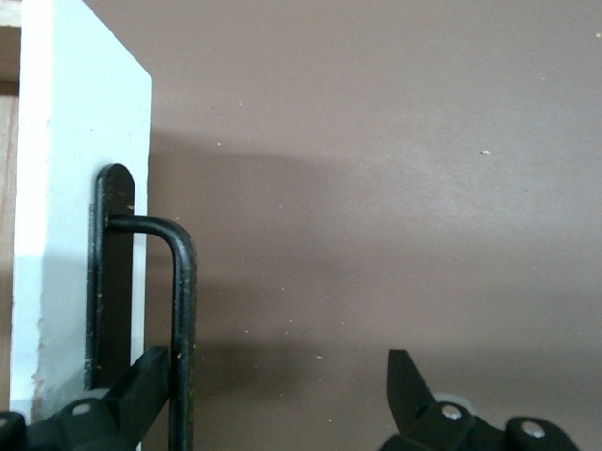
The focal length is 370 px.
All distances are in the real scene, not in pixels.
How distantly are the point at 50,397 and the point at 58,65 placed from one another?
4.48 inches

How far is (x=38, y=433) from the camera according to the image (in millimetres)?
100

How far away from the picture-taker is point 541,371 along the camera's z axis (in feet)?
0.980

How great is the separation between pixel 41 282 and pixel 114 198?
43mm

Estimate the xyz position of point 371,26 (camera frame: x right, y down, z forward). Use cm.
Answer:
(5.9, -16.6, 30.7)

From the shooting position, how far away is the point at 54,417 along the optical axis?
104mm

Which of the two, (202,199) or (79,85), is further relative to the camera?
(202,199)

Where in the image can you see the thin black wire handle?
[183, 323]

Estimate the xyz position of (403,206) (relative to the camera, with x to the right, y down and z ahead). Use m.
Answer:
(0.084, -0.016, 0.303)

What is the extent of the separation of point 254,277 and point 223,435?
0.130m

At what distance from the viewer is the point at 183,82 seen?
1.002ft

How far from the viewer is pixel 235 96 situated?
30.5 centimetres

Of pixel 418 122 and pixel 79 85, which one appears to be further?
pixel 418 122

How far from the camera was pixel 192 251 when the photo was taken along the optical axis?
0.468 feet

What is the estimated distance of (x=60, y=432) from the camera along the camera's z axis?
9.5 cm

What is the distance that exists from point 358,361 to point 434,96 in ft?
0.745

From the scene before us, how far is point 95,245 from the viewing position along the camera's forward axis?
0.463 feet

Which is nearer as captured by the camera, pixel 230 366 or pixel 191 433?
pixel 191 433
